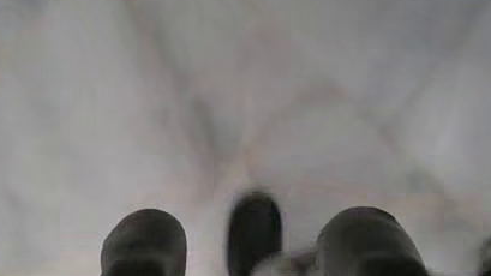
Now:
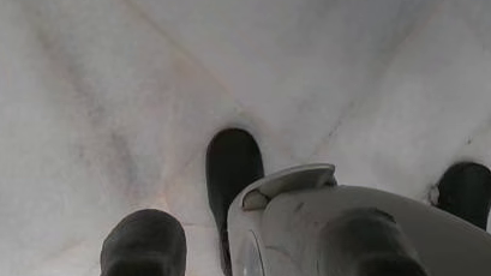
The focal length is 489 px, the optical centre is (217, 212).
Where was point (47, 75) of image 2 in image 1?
[135, 43]
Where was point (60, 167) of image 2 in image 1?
[144, 132]
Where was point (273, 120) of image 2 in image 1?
[352, 88]
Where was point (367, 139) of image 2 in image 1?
[446, 107]
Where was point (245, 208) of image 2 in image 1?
moved
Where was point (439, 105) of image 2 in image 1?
out of view
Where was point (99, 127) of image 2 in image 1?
[182, 94]
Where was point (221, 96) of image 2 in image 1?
[302, 64]
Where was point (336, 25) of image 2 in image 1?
out of view
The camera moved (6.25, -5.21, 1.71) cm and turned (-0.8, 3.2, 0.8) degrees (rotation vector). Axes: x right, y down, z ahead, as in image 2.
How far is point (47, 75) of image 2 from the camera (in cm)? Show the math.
Match in image 1: (135, 43)
Lens distortion: small
Without the rotation = (135, 43) rotated by (0.8, -3.2, -0.8) degrees = (104, 35)
Shift in x = 104 − 47 = 57 px
Pixels from centre = 104 − 217 = -113 px
Depth = (focal length × move right − pixels from centre × move ahead) / shift = (489 × 6.25 − (-113) × 1.71) / 57 = (3056.25 − (-193.23)) / 57 = 3249.48 / 57 = 57.0 cm
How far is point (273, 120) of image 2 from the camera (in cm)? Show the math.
Match in image 1: (352, 88)
Lens distortion: small
Without the rotation = (352, 88) rotated by (0.8, -3.2, -0.8) degrees = (322, 81)
Shift in x = 322 − 273 = 49 px
Pixels from centre = 322 − 217 = 105 px
Depth = (focal length × move right − pixels from centre × move ahead) / shift = (489 × 6.25 − 105 × 1.71) / 49 = (3056.25 − 179.55) / 49 = 2876.7 / 49 = 58.7 cm
